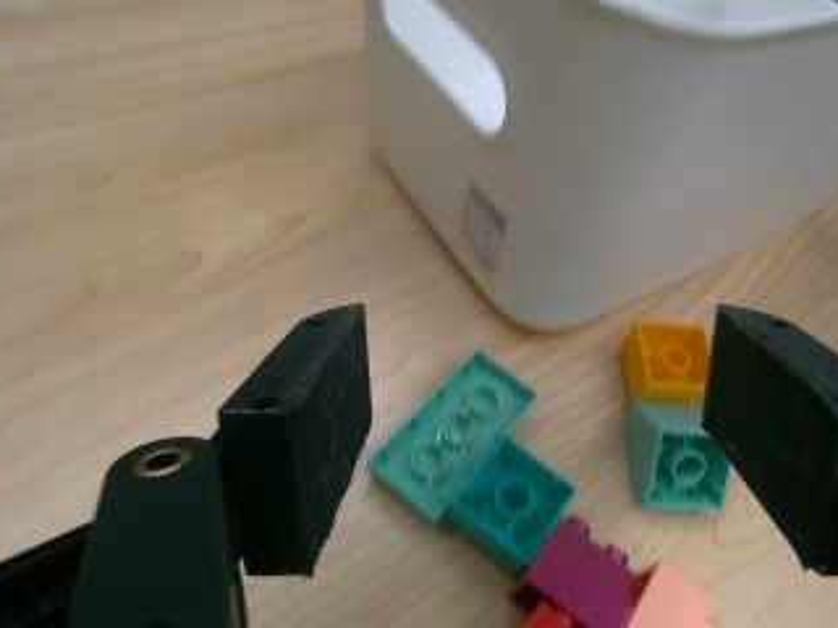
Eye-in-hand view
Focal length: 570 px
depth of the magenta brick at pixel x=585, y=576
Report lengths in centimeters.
17.1 centimeters.
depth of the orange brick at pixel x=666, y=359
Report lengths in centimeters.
24.3 centimeters.
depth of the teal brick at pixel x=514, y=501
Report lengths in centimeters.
19.5 centimeters.
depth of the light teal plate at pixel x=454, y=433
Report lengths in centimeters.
21.5 centimeters.
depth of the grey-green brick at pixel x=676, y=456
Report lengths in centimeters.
21.0 centimeters.
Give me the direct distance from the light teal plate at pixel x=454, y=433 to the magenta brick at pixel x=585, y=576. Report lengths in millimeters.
70 millimeters.
